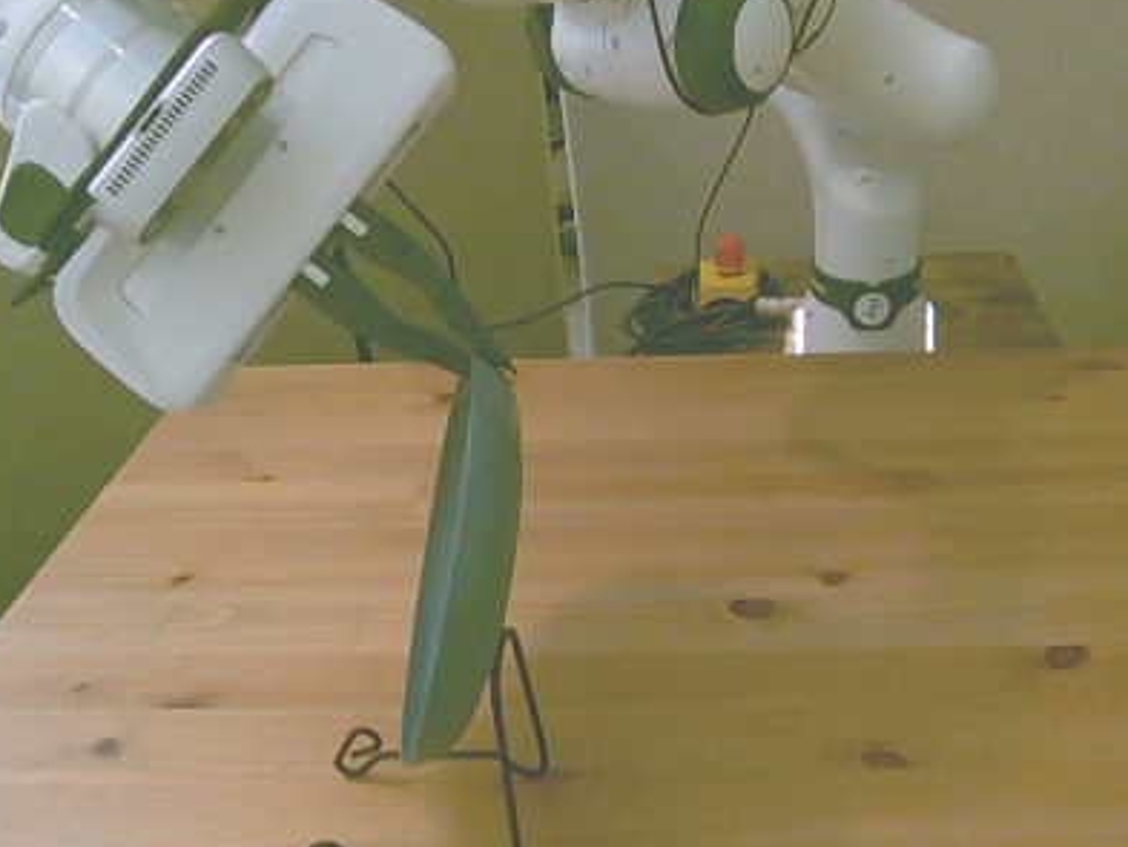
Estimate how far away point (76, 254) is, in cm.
46.3
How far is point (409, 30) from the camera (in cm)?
47.9
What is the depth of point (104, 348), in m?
0.472
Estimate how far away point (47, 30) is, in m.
0.438
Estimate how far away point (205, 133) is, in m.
0.473
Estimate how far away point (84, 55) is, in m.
0.440
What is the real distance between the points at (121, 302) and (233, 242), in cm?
5.4
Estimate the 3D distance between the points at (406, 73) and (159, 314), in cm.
14.6
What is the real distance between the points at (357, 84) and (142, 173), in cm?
9.5
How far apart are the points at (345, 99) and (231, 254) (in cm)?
8.2
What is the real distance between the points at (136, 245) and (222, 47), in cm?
9.1
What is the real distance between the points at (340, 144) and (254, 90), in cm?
4.2
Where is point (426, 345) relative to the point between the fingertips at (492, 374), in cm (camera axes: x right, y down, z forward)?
-2.6, -1.2, -1.6
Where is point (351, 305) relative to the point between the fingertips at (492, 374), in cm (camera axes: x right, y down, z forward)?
-5.8, -2.9, -2.1
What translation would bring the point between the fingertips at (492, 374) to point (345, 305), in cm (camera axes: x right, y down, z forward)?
-6.0, -2.9, -2.1
